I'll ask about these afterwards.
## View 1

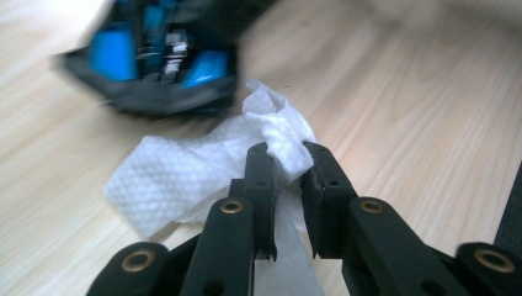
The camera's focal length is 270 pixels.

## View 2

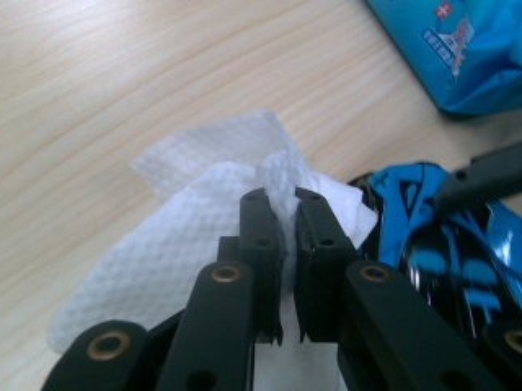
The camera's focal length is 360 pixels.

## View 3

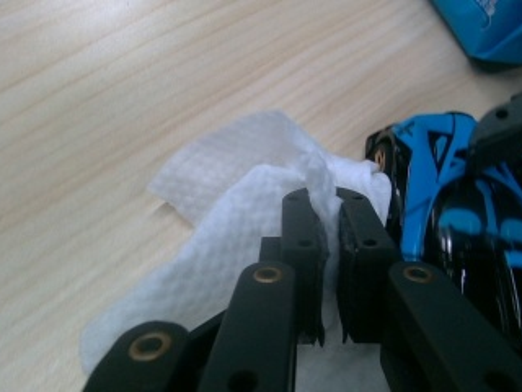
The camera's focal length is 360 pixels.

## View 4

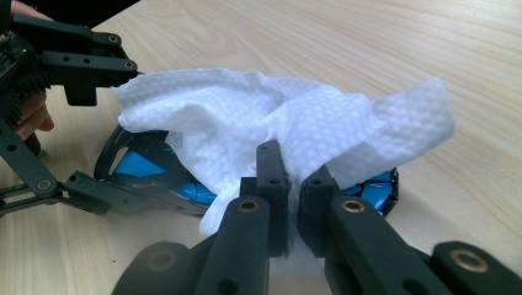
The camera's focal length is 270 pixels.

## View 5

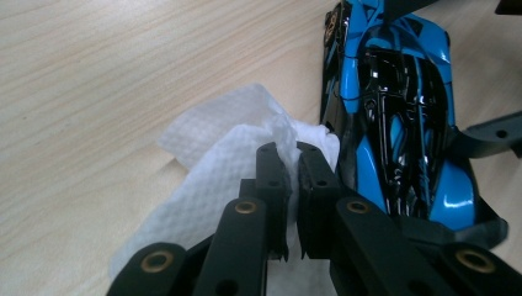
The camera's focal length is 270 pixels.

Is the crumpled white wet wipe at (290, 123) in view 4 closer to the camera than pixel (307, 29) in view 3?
yes

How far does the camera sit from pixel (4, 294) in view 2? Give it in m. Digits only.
0.121

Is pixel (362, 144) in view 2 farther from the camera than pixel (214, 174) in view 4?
yes

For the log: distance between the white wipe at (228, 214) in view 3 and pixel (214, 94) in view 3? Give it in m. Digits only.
0.061

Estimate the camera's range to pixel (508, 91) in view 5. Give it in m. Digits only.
0.179

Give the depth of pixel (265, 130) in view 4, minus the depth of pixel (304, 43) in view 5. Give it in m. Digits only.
-0.059

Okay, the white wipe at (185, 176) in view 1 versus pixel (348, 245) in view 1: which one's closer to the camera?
pixel (348, 245) in view 1

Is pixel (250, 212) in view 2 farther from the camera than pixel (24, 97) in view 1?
no

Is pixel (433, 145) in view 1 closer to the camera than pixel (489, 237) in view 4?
no

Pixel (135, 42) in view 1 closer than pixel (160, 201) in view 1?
no

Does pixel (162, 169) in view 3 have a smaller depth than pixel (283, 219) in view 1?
no

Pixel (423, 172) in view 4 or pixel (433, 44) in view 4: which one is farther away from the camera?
pixel (433, 44) in view 4

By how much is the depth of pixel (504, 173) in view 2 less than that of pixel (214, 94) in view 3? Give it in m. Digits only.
0.025

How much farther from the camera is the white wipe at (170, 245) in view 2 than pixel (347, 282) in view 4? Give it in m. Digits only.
0.032

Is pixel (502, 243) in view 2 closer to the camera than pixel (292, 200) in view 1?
no

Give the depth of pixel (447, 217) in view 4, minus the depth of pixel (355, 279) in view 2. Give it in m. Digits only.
0.046

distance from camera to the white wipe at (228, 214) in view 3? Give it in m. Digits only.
0.099

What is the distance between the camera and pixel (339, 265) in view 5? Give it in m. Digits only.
0.072

